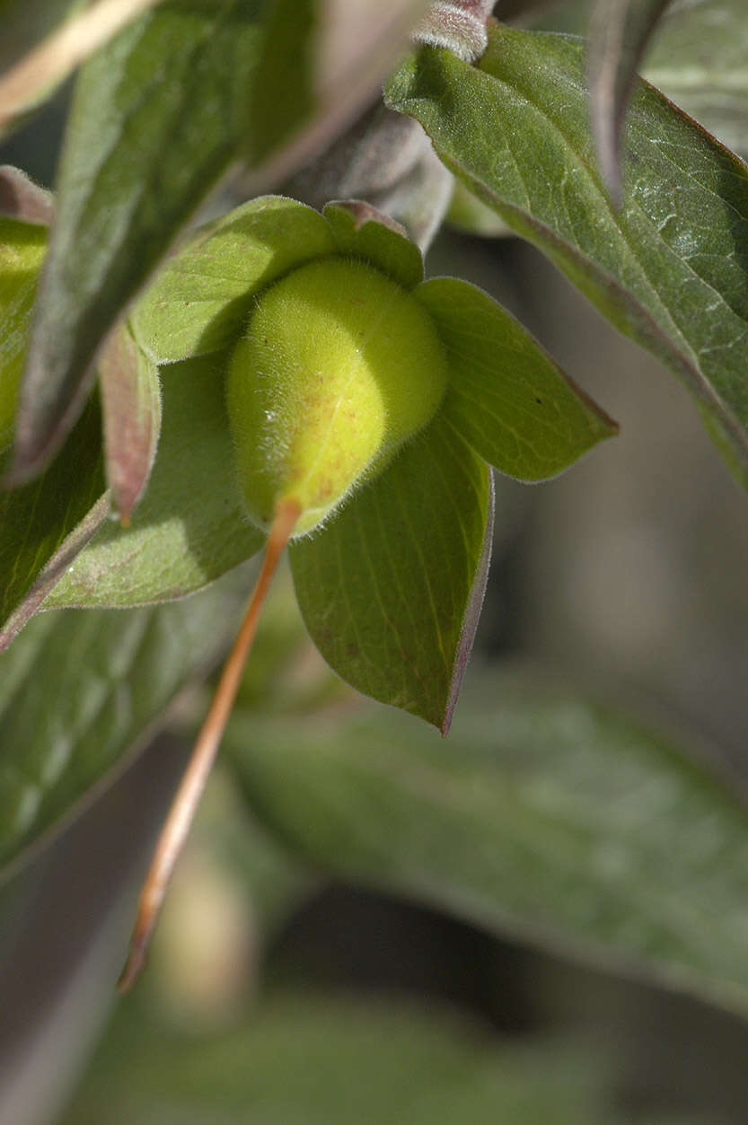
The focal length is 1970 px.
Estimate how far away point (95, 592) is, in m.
0.088
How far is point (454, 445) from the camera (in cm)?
8.8
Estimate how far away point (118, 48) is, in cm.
7.2
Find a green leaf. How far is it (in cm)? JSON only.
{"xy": [404, 575], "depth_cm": 8.9}
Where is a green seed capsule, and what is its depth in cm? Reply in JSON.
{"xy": [329, 386], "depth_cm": 8.2}
